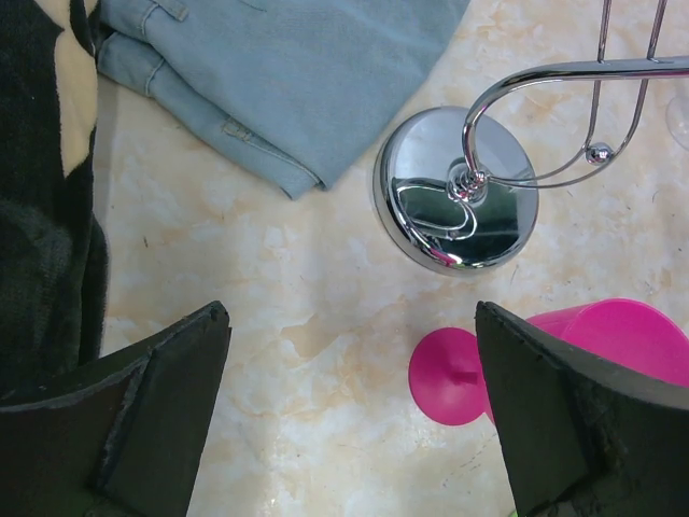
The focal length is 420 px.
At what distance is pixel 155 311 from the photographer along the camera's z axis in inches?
11.38

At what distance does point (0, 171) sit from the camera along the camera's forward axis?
0.179 metres

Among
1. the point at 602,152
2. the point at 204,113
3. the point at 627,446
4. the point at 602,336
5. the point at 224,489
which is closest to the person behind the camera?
the point at 627,446

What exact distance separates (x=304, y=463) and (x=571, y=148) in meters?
0.370

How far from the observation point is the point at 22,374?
194 millimetres

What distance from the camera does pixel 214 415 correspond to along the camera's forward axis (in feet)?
0.936

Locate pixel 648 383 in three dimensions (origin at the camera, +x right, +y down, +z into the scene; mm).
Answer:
(57, 24, 80)

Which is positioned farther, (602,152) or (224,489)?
(224,489)

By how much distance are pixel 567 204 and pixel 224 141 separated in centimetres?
31.0

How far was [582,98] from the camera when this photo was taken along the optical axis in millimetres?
423

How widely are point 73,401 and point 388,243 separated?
285 millimetres

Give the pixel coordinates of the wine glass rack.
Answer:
[455,205]

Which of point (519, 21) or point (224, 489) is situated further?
point (519, 21)

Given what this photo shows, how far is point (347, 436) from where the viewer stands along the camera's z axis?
0.303 metres

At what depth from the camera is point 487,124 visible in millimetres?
363

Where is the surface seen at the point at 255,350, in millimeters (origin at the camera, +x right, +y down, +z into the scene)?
(-67, 65, 300)

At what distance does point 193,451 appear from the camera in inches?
4.59

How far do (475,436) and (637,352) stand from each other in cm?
16.9
